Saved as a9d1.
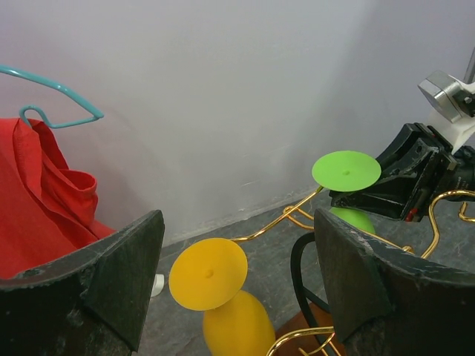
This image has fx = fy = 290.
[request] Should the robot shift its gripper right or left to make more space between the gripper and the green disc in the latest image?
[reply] left
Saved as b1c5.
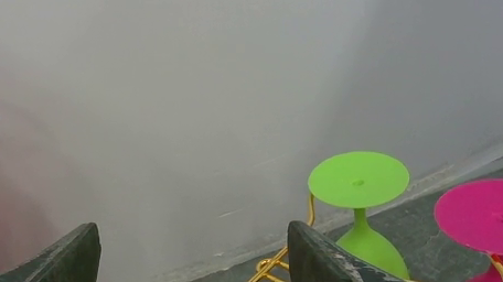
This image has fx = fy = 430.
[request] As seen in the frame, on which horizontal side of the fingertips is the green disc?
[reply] right
